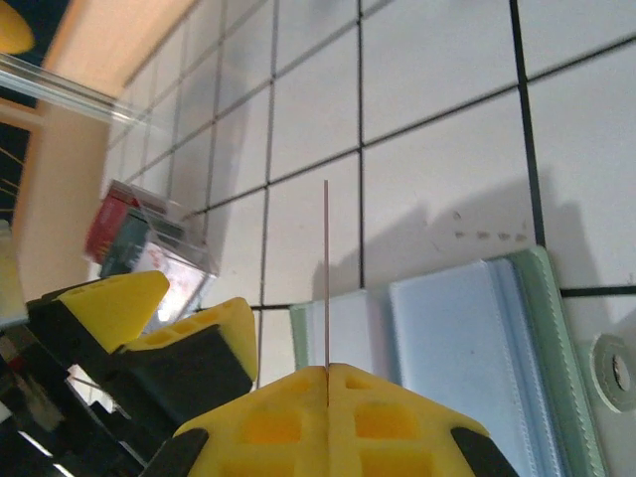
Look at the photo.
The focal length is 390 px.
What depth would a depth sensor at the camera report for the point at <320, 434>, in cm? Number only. 6.1
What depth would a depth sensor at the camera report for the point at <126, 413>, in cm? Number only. 14.5
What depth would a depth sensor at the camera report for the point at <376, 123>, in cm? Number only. 24.9
